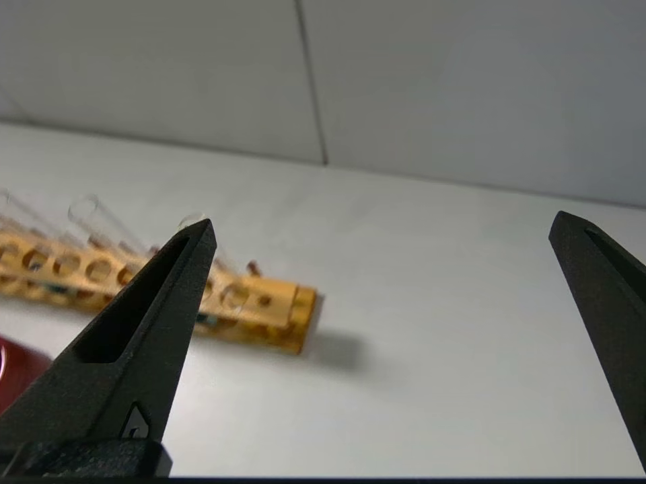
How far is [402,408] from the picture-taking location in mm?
366

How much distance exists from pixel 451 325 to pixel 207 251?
322mm

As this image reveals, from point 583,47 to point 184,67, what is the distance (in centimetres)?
34.6

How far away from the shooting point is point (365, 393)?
375 millimetres

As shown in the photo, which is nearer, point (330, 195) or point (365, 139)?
point (365, 139)

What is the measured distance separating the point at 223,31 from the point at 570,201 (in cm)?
37.7

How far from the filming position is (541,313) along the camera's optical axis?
15.41 inches

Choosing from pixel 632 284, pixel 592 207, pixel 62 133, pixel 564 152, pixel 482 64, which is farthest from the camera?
pixel 62 133

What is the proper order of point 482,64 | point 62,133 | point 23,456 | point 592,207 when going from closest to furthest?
point 23,456 < point 482,64 < point 592,207 < point 62,133

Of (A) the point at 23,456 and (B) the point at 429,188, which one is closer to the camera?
(A) the point at 23,456

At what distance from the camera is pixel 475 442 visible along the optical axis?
1.132ft

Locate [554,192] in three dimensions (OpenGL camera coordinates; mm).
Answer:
(241, 52, -442)

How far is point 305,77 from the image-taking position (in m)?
0.40

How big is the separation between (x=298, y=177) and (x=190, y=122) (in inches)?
5.38

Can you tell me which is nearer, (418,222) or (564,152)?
(564,152)

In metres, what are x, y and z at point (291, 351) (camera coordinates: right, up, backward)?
(-0.027, -0.099, -0.395)

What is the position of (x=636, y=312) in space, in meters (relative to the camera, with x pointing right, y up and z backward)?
(0.063, -0.014, -0.084)

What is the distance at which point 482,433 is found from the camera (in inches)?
13.72

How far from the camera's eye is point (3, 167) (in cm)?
56.5

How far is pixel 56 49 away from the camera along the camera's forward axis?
1.504ft

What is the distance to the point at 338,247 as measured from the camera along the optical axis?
1.483ft

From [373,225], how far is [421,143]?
0.10 meters

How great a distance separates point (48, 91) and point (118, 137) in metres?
0.09
